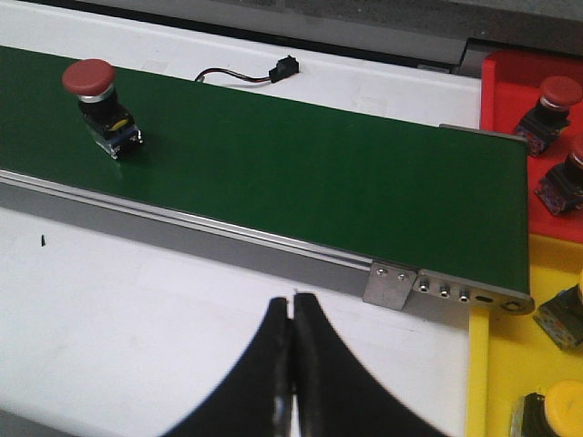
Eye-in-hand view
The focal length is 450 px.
I need the actual distance from the red tray at pixel x=510, y=76 to the red button at pixel x=96, y=91, not the on-screen one. I need it in centimetres. Don't use digits.
forty-five centimetres

Could you tell me whether the red button would fit into a gap 2 centimetres wide?
no

What is the depth value of the red button? I need it in centimetres. Don't use digits.
thirty-four centimetres

